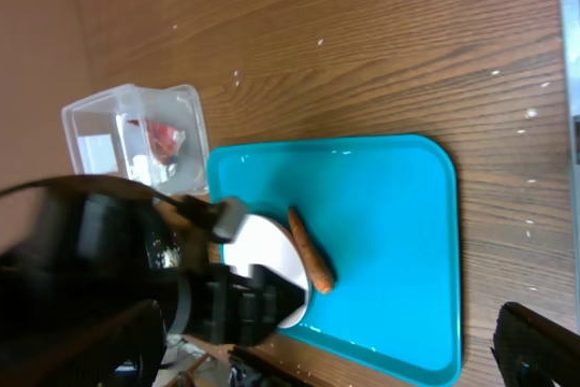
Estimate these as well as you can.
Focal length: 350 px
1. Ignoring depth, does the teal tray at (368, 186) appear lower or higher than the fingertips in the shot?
higher
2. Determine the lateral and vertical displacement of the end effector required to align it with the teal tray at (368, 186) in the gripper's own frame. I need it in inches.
right: 1.8 inches; down: 3.8 inches
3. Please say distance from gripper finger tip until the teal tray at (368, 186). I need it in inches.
about 13.0 inches
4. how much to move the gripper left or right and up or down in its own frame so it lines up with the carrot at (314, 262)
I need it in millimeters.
left: 22 millimeters; down: 208 millimeters
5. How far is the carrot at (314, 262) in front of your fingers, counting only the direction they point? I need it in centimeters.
about 31.3 centimeters
